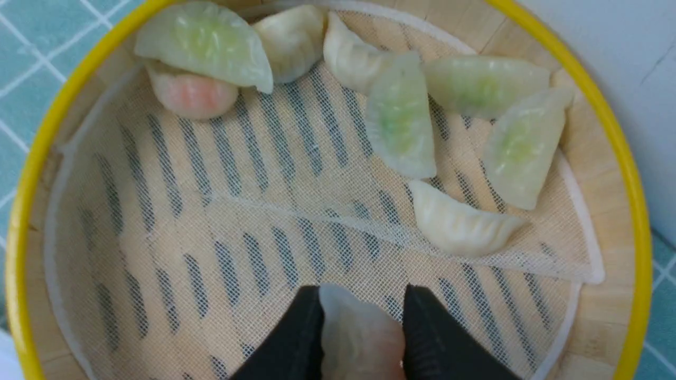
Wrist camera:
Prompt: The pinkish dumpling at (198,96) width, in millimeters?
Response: 22 mm

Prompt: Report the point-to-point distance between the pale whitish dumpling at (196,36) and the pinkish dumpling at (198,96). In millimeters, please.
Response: 27 mm

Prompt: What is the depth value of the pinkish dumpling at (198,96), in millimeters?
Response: 224 mm

